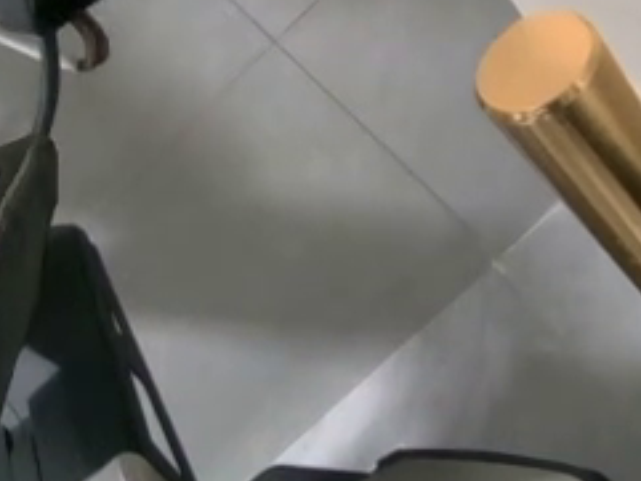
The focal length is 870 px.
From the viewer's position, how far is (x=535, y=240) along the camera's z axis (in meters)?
0.91

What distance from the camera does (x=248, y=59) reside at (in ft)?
2.11

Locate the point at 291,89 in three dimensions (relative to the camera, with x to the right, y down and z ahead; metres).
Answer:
(-0.022, -0.119, 0.672)

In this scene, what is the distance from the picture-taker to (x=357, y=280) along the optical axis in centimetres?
85.7

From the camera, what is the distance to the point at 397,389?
0.96m

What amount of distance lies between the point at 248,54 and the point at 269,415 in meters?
0.47

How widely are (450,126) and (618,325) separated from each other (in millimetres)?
255

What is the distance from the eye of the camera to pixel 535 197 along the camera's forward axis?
850mm

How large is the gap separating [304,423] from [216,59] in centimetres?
50.1

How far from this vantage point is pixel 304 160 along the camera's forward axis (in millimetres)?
734

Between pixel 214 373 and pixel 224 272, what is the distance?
0.14 metres

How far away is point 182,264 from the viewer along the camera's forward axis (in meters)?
0.78

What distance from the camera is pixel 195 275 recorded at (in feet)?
2.60

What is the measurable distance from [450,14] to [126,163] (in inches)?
10.93

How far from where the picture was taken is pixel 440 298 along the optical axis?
91.0 centimetres

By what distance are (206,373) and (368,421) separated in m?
0.20

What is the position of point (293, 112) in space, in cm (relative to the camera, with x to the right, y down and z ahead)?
(-2.1, -10.2, 68.9)

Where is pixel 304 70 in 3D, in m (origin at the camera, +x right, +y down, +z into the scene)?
(-0.012, -0.131, 0.661)
